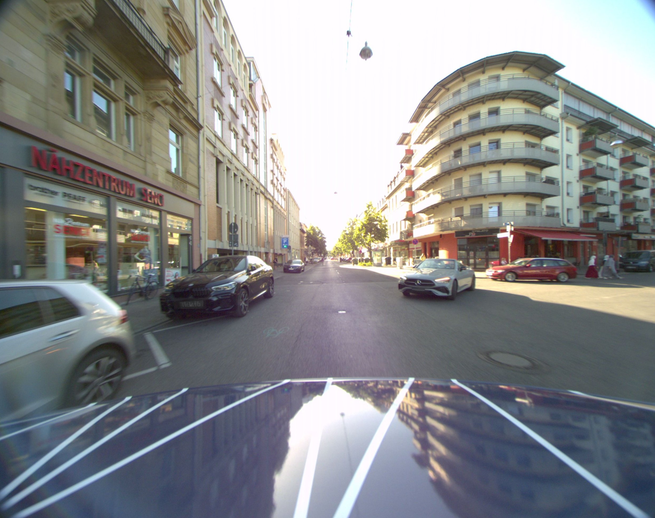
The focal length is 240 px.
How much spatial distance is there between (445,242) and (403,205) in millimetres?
15533

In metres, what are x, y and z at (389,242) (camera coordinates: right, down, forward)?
(10.77, -2.95, 41.92)

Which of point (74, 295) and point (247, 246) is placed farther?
point (247, 246)

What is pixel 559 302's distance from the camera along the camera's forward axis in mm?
7824

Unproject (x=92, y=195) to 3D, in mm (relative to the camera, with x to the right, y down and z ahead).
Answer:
(-6961, -1883, 7217)

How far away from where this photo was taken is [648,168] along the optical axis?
33.0 meters

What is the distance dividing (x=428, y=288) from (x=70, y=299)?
8282mm

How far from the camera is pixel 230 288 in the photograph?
6.10 meters

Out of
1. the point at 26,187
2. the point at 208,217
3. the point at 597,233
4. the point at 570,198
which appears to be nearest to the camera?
the point at 26,187

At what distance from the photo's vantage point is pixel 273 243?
3107cm

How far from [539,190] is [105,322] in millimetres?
27117

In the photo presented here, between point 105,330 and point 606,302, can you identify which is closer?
point 105,330

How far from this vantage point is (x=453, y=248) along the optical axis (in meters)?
23.5

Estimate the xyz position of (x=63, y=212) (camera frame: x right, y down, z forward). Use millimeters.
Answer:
(-7046, -1239, 6505)

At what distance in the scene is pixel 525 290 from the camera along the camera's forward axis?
10.3 meters

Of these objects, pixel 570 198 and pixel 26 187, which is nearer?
pixel 26 187

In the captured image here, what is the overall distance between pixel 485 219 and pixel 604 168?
57.1 feet

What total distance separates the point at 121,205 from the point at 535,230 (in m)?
28.3

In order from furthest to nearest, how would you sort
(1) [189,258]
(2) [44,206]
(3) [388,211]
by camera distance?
(3) [388,211]
(1) [189,258]
(2) [44,206]

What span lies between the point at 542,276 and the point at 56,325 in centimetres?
1851

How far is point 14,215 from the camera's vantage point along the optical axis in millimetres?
5409

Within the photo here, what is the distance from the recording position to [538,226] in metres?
21.1

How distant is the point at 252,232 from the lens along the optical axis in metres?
22.7
